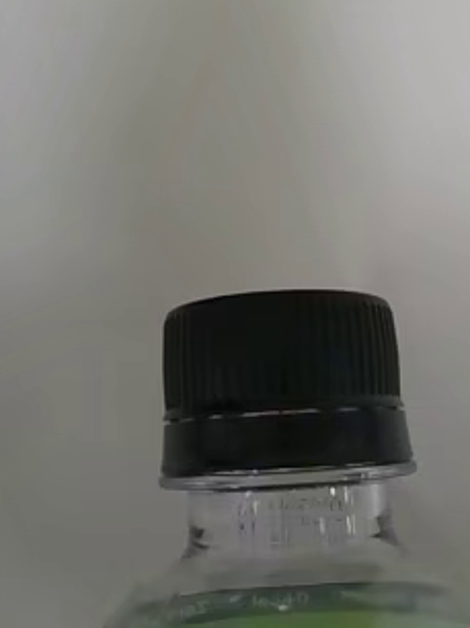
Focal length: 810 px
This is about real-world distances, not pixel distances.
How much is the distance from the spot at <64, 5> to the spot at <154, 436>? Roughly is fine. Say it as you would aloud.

Three inches

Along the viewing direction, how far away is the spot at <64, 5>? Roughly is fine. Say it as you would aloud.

Six inches

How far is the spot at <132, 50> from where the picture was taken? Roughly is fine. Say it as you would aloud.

Six inches

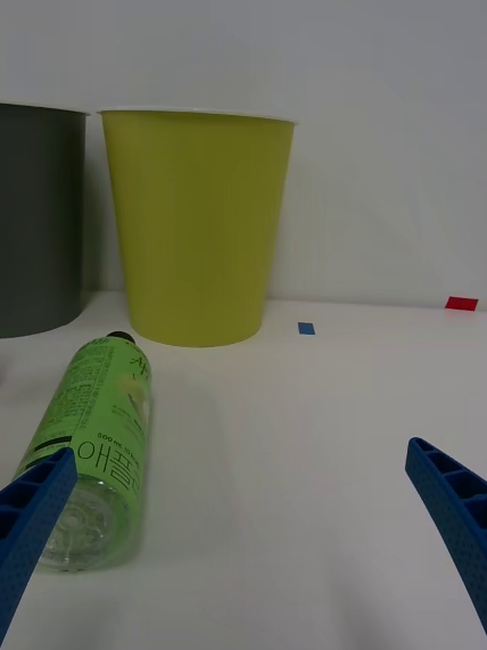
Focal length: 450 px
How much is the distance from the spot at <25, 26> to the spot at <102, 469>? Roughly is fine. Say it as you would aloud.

Twenty-two inches

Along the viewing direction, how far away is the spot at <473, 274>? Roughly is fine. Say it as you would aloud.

Twenty-five inches

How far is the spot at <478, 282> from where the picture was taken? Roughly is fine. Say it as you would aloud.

Twenty-five inches

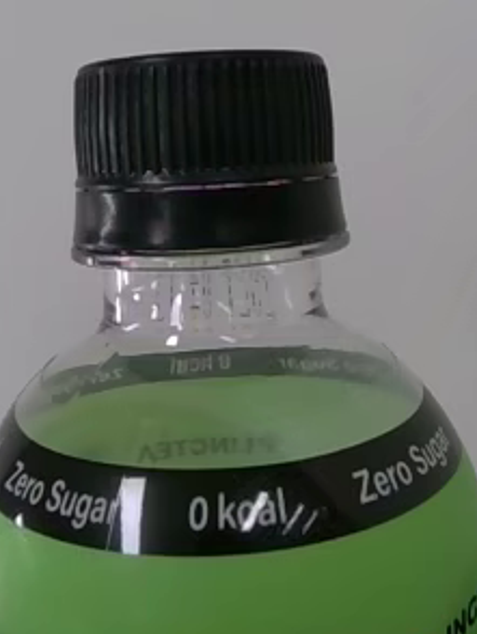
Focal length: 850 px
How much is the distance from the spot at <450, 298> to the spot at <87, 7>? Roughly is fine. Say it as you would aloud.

Seven inches

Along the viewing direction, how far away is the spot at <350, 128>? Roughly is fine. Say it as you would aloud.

Twelve inches

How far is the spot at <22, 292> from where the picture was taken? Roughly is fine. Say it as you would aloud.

Fifteen inches

